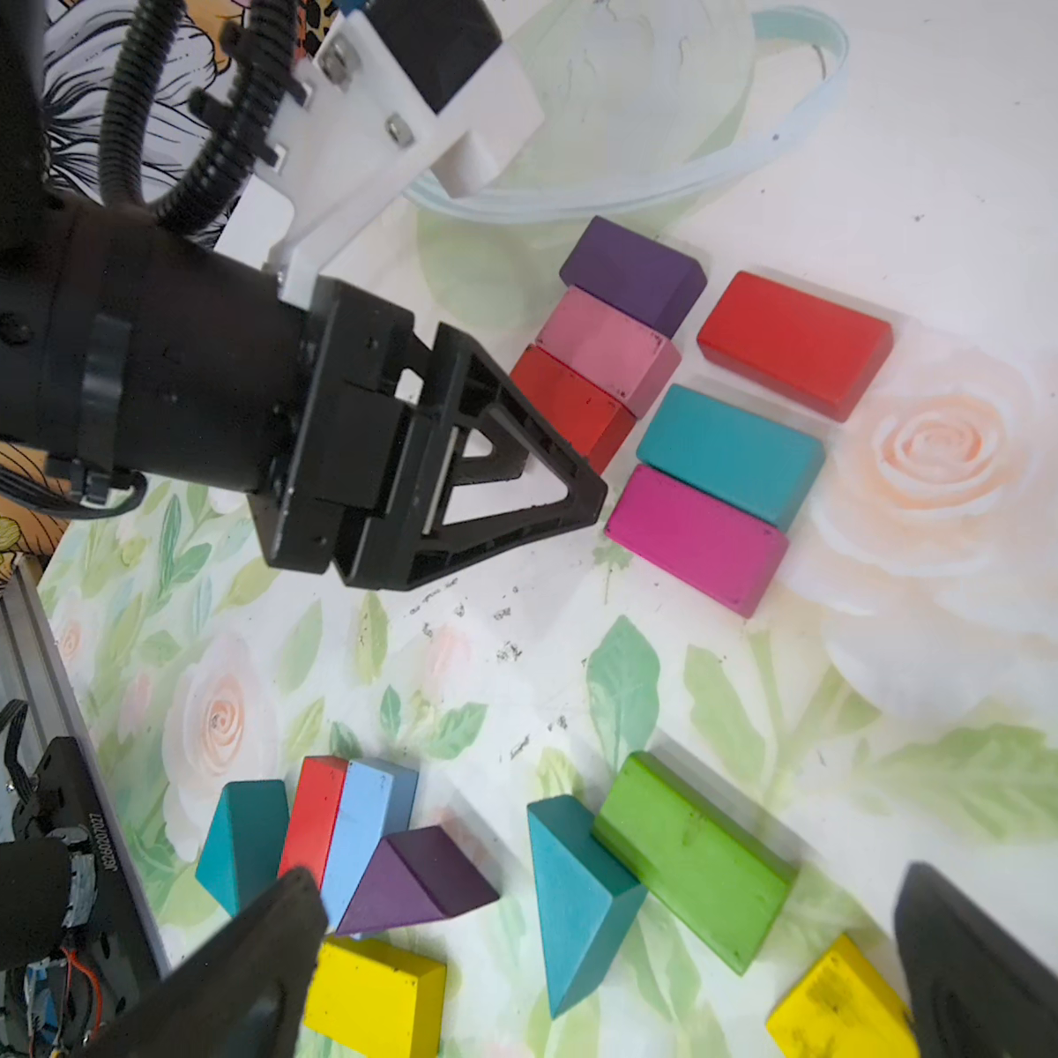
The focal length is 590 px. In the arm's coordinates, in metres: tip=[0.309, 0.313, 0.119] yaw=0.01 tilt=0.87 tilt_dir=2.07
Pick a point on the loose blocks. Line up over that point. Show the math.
Loose blocks: pixel (689, 861)
Spot straight below the gripper: (776, 814)
Offset right in the image ≈ -0.023 m
Offset up in the image ≈ -0.013 m
Image right, in the arm's axes = (cos(yaw), sin(yaw)) = (cos(0.01), sin(0.01)) = (1.000, 0.010)
Image up, in the arm's axes = (-sin(yaw), cos(yaw)) = (-0.010, 1.000)
Move = offset right * image right + offset up * image up = -0.023 * (1.000, 0.010) + (-0.013) * (-0.010, 1.000) = (-0.023, -0.013) m
New position = tip + move = (0.309, 0.313) + (-0.023, -0.013) = (0.286, 0.300) m
Length of the move = sqrt((-0.023)^2 + (-0.013)^2) = 0.026 m
Lined up to begin with (within 0.02 m)? 0.026 >= 0.02, so no
